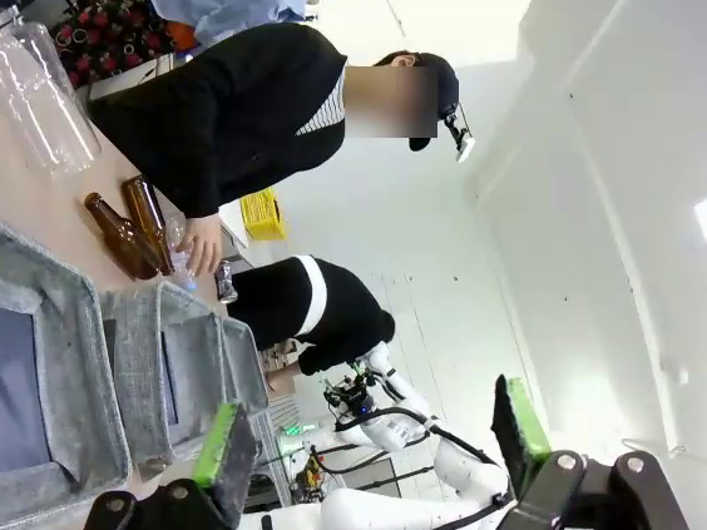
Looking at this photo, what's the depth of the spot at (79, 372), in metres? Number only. 0.41
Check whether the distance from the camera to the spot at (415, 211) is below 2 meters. no
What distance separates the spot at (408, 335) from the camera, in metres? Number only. 3.76
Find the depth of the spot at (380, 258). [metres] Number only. 3.96
